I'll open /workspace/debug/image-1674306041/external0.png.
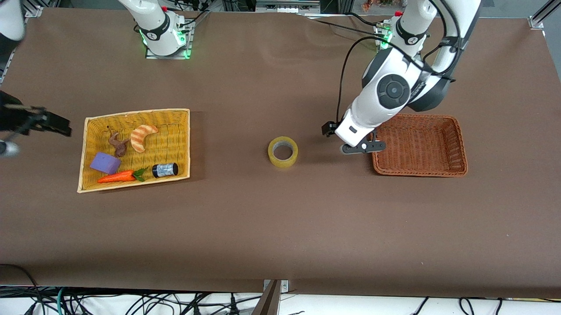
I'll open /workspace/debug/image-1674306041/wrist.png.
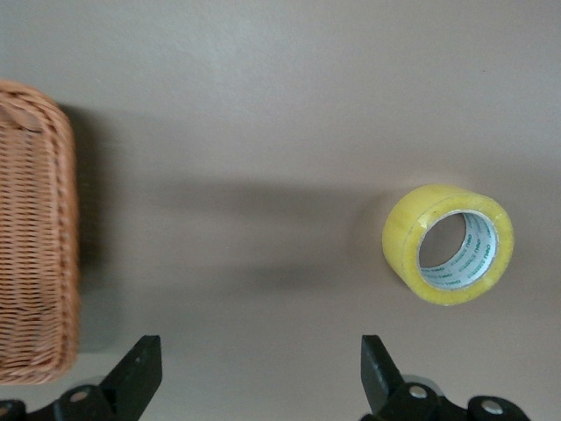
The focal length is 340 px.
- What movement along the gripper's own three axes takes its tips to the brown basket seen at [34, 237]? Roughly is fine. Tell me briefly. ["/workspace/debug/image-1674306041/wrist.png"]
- It needs 22 centimeters left, 3 centimeters up and 14 centimeters forward.
